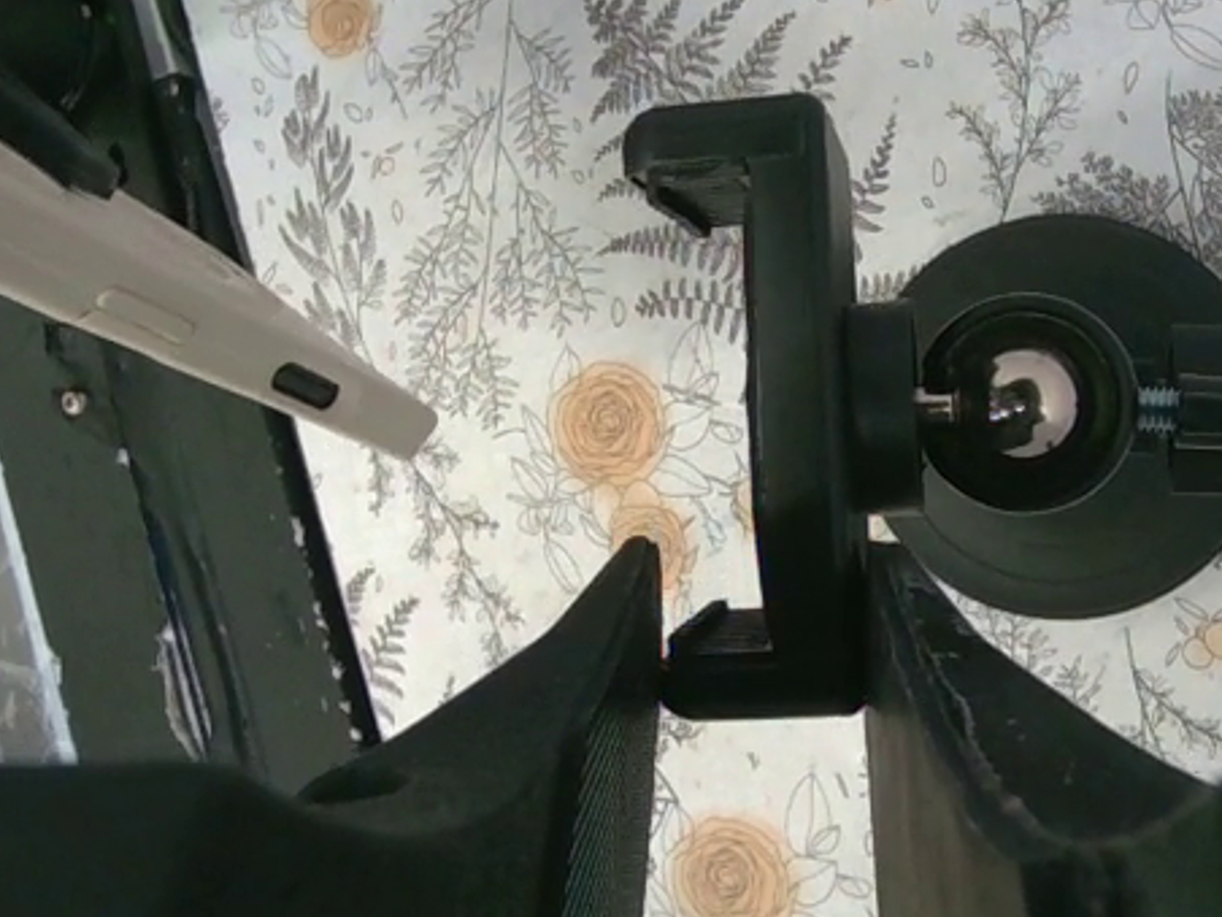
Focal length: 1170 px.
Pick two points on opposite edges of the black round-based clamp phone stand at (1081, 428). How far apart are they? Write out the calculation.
True span ≈ 11.0 cm
Endpoints: (1068, 619), (1097, 219)
Span in pixels = √((1097 - 1068)² + (619 - 219)²) = 401 px
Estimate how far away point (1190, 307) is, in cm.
30.9
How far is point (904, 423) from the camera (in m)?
0.138
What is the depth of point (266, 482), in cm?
40.9
